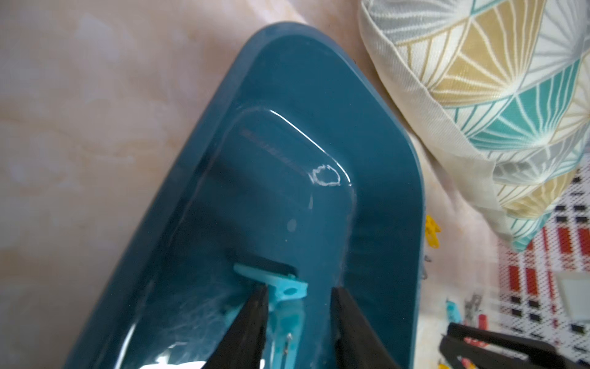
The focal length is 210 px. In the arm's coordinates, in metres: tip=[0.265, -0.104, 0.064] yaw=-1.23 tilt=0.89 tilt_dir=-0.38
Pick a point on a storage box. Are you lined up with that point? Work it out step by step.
Storage box: pixel (412, 178)
Where the gripper would land if it went straight down: (252, 277)
Error right in the image ~ 0.109 m
Error up in the image ~ 0.062 m
Image right, in the arm's axes = (cos(yaw), sin(yaw)) = (cos(-1.23), sin(-1.23)) = (0.334, -0.942)
Image up, in the arm's axes = (-sin(yaw), cos(yaw)) = (0.942, 0.334)
Move = error right * image right + error up * image up = 0.109 * (0.334, -0.942) + 0.062 * (0.942, 0.334) = (0.095, -0.082) m
Target = tip + move = (0.265, -0.104) + (0.095, -0.082) = (0.360, -0.186) m
Distance to move = sqrt(0.095**2 + (-0.082)**2) = 0.125 m
Lined up (within 0.02 m)? 0.125 >= 0.02, so no
